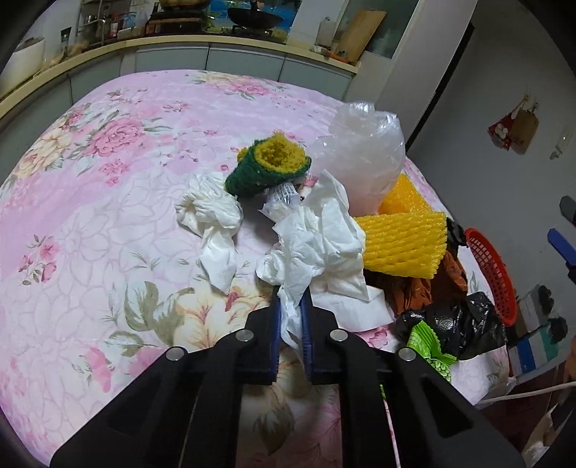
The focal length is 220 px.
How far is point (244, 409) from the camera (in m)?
0.08
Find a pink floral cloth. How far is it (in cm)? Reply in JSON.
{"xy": [103, 280], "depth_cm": 9.6}
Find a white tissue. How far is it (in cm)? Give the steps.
Position in the image: (320, 242)
Opposite edges: (263, 280), (365, 235)
Apparent size = √((365 - 263)² + (280 - 235)²) = 111 px
True size ≈ 6.0 cm
Depth = focal length · true size / apparent size = 220 · 6.0 / 111 = 11.9 cm
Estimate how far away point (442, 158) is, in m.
1.73
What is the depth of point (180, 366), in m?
0.06
